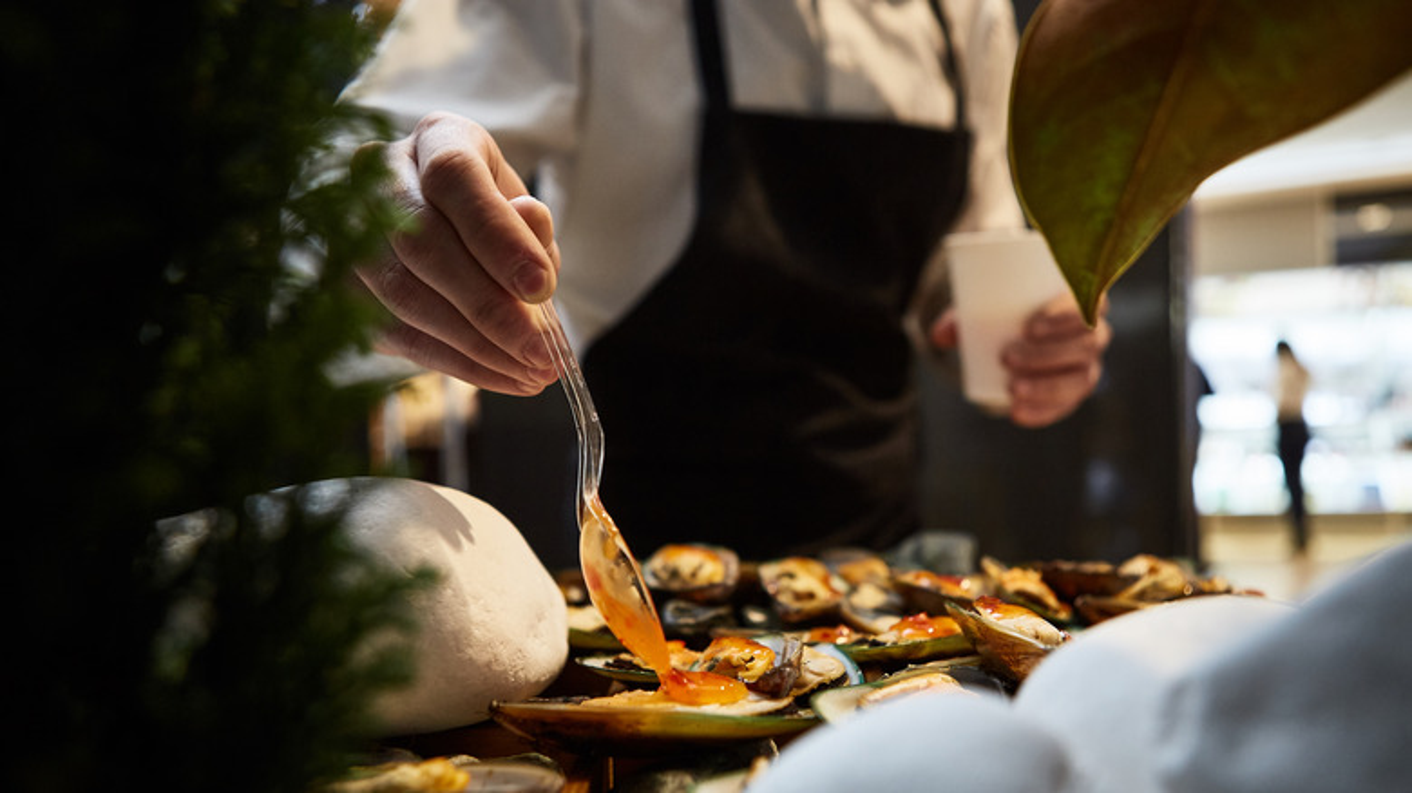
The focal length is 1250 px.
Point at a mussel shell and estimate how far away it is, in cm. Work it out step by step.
Location: (643, 725)
Endpoints: (491, 717), (813, 725)
Span in pixels = √((813 − 491)² + (725 − 717)²) = 322 px
True span ≈ 9.2 cm
Distance from the camera = focal length × true span / span in pixels = 1250 × 9.2 / 322 = 35.7 cm
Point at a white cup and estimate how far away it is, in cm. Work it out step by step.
Location: (996, 303)
Endpoints: (978, 404), (1009, 230)
Span in pixels = √((1009 − 978)² + (404 − 230)²) = 177 px
True span ≈ 9.2 cm
Distance from the camera = focal length × true span / span in pixels = 1250 × 9.2 / 177 = 65.0 cm
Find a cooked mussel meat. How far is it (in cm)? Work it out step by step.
Location: (1007, 636)
Endpoints: (947, 607), (1047, 654)
Span in pixels = √((1047 − 947)² + (654 − 607)²) = 110 px
True span ≈ 3.5 cm
Distance from the camera = focal length × true span / span in pixels = 1250 × 3.5 / 110 = 39.8 cm
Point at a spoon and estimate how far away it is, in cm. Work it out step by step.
Location: (612, 551)
Endpoints: (540, 305), (677, 699)
Span in pixels = √((677 − 540)² + (699 − 305)²) = 417 px
True span ≈ 15.1 cm
Distance from the camera = focal length × true span / span in pixels = 1250 × 15.1 / 417 = 45.3 cm
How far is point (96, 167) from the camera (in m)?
0.246
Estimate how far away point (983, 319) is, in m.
0.677
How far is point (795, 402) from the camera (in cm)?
92.0
